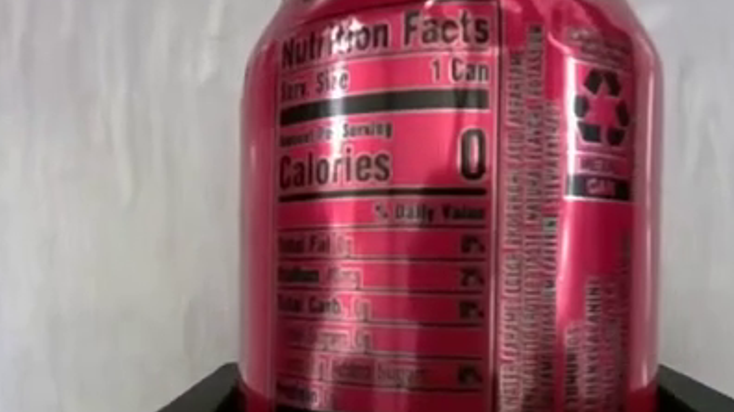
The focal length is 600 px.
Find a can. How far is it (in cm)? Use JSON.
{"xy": [458, 299], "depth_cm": 7.1}
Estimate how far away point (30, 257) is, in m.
0.135
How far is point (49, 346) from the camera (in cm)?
13.5
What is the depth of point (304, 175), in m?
0.077
